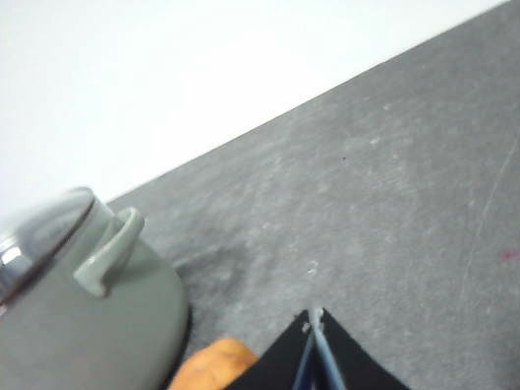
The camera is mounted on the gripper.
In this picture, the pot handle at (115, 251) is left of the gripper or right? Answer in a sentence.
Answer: Compared with the jaws, the pot handle at (115, 251) is off to the left.
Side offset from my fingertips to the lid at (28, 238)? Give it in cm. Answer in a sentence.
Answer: Measured sideways from the fingers, the position of the lid at (28, 238) is 27.1 centimetres left.
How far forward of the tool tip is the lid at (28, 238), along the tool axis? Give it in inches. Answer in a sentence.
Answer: For the fingertips to be even with the lid at (28, 238), the arm must advance 11.0 inches.
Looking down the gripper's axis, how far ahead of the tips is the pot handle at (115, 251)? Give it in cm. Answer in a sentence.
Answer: Along the gripper's pointing direction, the pot handle at (115, 251) lies ahead of the fingertips by 16.1 centimetres.
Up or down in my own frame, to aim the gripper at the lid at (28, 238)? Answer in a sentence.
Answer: To aim directly at the lid at (28, 238), the end effector must shift, in its own frame, down.
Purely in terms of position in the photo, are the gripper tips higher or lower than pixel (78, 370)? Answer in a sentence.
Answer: The gripper tips are higher in the photo.
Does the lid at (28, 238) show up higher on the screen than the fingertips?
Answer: Yes.
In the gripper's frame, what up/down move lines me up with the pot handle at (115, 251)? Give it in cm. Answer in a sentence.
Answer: The up/down move of the end effector in its own frame that lines it up with the pot handle at (115, 251) is 4.7 centimetres down.
